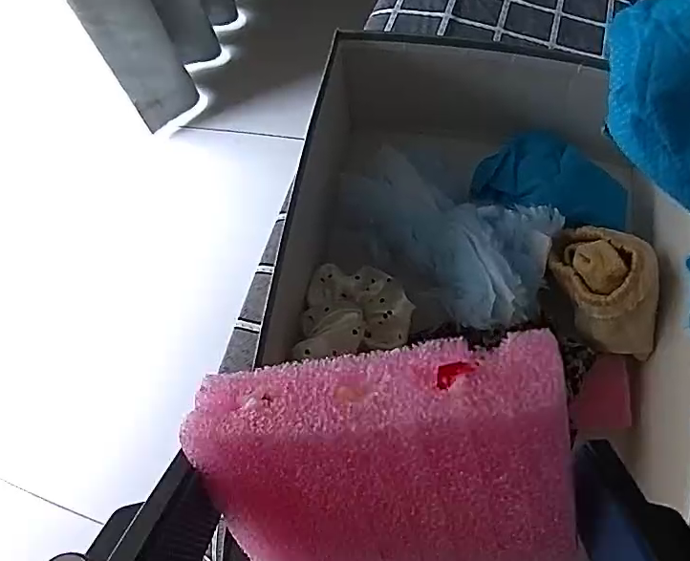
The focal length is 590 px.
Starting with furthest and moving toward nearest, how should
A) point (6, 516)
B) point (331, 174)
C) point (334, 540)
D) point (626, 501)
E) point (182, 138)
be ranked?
point (182, 138) > point (6, 516) > point (331, 174) > point (334, 540) > point (626, 501)

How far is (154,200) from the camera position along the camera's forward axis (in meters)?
1.039

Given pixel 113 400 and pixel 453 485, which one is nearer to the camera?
pixel 453 485

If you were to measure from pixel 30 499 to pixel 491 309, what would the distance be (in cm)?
93.7

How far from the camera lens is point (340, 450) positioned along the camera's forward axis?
9.2cm

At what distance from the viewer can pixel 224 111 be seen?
1.090m

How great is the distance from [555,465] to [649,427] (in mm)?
235

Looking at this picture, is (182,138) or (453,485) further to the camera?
(182,138)

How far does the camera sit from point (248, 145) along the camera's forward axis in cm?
105.6

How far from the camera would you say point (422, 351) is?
98 millimetres

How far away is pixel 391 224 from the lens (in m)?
0.323

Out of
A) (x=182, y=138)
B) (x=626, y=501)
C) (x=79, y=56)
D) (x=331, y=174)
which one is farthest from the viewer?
(x=79, y=56)

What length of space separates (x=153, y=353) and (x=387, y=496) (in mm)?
909

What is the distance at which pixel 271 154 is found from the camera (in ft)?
3.425

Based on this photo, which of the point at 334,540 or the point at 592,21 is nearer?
the point at 334,540

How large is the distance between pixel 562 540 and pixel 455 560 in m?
0.021

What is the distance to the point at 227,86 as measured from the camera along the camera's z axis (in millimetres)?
1112

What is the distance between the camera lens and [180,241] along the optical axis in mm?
1004

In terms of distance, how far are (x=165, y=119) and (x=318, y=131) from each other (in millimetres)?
864

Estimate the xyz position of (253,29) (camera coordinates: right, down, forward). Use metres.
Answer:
(-0.201, -0.532, 1.159)

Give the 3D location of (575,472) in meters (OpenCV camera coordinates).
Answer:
(0.042, 0.035, 0.097)

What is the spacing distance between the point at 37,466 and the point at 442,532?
1.008 meters

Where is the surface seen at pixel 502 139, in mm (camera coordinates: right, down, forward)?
(103, -94, 371)
